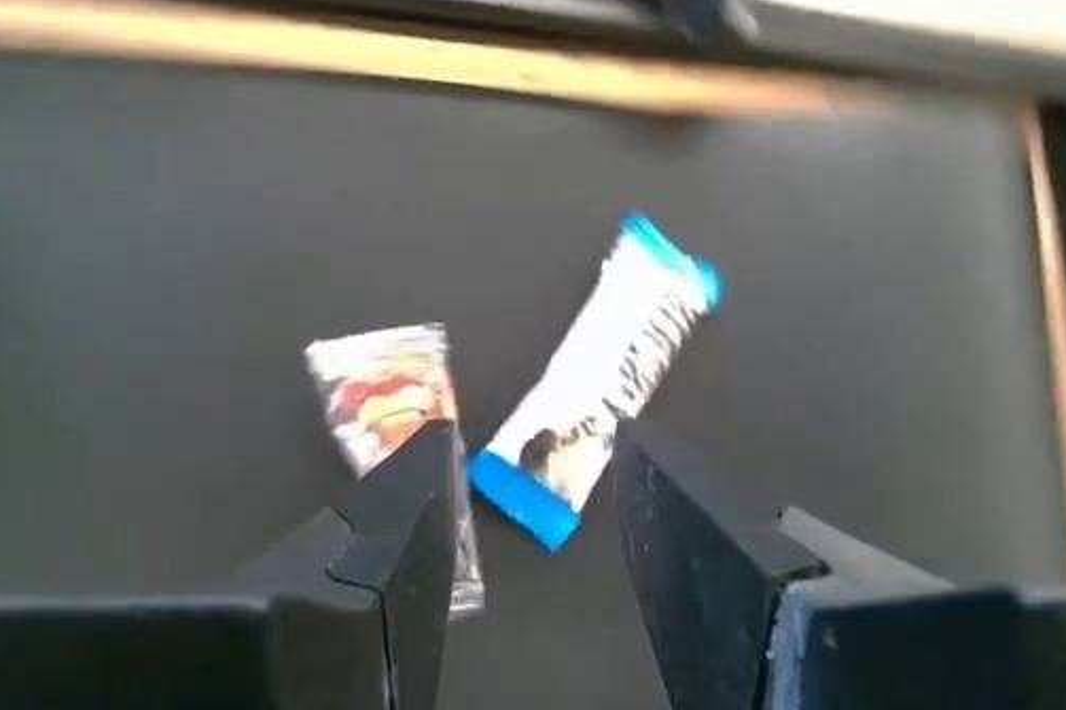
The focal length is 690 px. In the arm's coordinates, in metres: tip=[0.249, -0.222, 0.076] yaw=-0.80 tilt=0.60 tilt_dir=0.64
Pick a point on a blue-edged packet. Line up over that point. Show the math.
Blue-edged packet: pixel (539, 467)
Spot straight below the gripper: (492, 464)
Offset right in the image ~ 0.012 m
Offset up in the image ~ -0.001 m
Image right, in the arm's axes = (cos(yaw), sin(yaw)) = (cos(-0.80), sin(-0.80)) = (0.697, -0.717)
Image up, in the arm's axes = (-sin(yaw), cos(yaw)) = (0.717, 0.697)
Move = offset right * image right + offset up * image up = 0.012 * (0.697, -0.717) + (-0.001) * (0.717, 0.697) = (0.008, -0.009) m
Goal = tip + move = (0.249, -0.222) + (0.008, -0.009) = (0.257, -0.231) m
Length of the move = sqrt(0.008**2 + (-0.009)**2) = 0.012 m
Lined up to begin with (within 0.02 m)? 0.012 < 0.02, so yes
